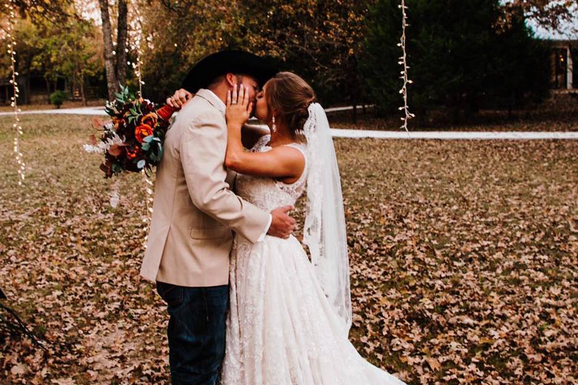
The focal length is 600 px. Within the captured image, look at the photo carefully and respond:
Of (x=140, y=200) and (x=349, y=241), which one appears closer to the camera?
(x=349, y=241)

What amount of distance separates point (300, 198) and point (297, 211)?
1.59m

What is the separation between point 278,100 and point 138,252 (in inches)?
243

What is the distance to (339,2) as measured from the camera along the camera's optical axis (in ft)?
88.8

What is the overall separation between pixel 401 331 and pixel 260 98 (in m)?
3.44

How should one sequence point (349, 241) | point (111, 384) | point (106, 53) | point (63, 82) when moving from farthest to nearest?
1. point (63, 82)
2. point (106, 53)
3. point (349, 241)
4. point (111, 384)

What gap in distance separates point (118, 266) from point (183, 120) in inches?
221

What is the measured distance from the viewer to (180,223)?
3127 millimetres

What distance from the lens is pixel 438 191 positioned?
1301 cm

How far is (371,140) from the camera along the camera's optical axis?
22.8 meters

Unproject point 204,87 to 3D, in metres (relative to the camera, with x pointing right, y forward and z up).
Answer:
(-0.47, 3.32, 0.58)

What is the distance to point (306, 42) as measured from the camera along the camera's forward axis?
2731cm

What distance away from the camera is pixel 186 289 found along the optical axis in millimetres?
3148

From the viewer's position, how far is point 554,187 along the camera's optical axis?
13109 mm

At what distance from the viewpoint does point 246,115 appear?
3.18 metres

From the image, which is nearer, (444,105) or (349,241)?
(349,241)

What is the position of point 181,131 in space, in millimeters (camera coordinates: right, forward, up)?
(-543, 3025, 308)

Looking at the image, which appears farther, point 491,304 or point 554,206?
point 554,206

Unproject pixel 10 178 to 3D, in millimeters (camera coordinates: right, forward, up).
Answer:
(-7122, 15250, 355)

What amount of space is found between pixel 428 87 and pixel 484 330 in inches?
767

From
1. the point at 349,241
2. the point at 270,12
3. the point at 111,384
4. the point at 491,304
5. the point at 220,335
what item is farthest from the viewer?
the point at 270,12

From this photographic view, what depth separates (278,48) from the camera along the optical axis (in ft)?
88.6

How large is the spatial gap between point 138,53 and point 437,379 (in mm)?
3499
